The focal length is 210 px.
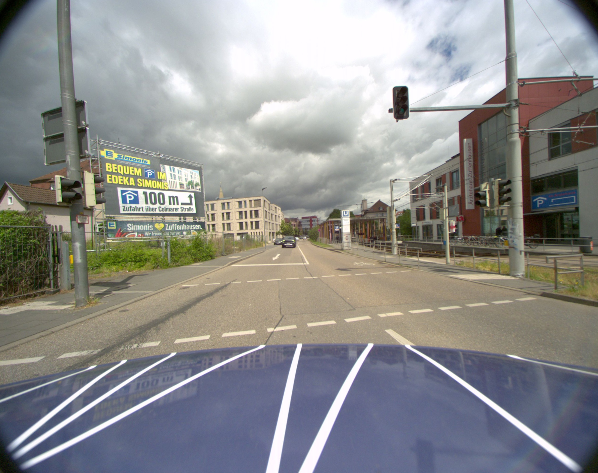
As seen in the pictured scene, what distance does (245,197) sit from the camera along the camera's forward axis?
65.7 meters

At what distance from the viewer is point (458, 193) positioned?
30.6 m

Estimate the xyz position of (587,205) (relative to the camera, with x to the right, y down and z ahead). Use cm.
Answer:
(2316, -264, 1691)

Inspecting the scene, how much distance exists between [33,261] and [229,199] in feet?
211

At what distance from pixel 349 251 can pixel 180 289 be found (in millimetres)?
15597

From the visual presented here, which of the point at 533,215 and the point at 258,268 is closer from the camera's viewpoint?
the point at 258,268

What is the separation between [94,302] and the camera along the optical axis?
544cm

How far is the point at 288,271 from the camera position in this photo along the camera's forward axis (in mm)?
10276

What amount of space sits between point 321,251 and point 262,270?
12.9 metres

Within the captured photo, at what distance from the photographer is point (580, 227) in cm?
1737

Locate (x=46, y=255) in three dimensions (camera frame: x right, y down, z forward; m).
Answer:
(-7.26, 0.47, 6.01)

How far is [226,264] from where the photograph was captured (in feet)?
41.5

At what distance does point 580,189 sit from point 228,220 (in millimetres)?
67797

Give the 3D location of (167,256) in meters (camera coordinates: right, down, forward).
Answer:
(-7.20, 0.96, 11.43)

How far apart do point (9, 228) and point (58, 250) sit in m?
1.15

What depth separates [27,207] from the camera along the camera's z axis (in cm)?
1710

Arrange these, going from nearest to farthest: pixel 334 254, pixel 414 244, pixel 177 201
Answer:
pixel 177 201 → pixel 334 254 → pixel 414 244

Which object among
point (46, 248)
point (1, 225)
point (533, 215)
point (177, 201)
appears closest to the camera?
point (1, 225)

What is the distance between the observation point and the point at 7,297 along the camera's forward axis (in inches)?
211

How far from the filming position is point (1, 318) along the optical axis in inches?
185

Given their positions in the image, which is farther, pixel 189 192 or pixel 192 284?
pixel 189 192

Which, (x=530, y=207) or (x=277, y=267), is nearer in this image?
(x=277, y=267)

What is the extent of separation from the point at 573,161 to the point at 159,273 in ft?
104
